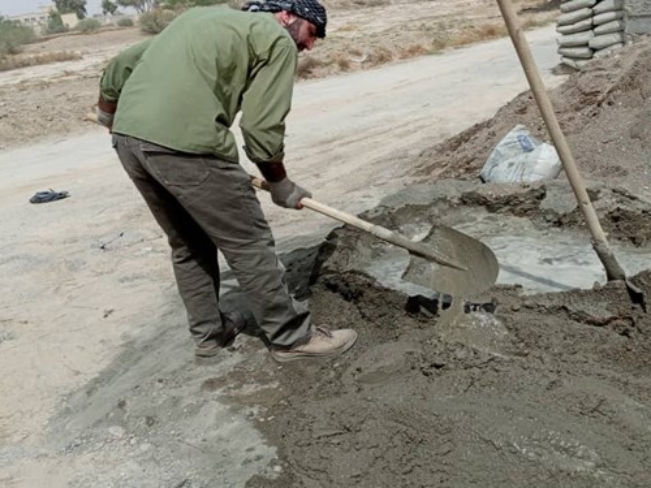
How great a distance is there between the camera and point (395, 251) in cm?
411

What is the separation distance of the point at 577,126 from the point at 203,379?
3.88 meters

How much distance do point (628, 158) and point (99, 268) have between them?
3.91 m

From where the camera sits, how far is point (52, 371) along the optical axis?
12.2ft

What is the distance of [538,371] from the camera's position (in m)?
2.65

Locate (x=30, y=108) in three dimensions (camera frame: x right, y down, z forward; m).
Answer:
(-5.26, -2.42, 12.94)

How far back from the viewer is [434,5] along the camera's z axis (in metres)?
37.7

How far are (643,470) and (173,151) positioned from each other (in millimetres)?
1969

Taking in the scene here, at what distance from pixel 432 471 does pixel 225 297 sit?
6.68 feet

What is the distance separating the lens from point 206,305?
11.0 feet

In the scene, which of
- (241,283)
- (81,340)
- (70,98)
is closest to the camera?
(241,283)

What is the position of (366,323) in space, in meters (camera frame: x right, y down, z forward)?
(0.20, 0.39, 3.42)

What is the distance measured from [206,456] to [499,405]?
3.65ft

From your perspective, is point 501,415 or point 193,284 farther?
point 193,284

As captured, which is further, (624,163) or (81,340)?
(624,163)

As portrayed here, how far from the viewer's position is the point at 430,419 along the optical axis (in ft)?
8.17

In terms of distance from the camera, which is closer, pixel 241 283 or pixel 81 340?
pixel 241 283

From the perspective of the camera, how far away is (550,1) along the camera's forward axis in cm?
2675

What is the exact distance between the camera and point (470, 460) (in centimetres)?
230

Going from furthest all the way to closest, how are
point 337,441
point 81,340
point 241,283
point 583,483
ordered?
point 81,340, point 241,283, point 337,441, point 583,483

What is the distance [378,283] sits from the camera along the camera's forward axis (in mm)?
3642

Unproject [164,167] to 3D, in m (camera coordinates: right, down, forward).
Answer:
(-0.61, -0.29, 2.71)

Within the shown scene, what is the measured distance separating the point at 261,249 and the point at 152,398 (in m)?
0.84
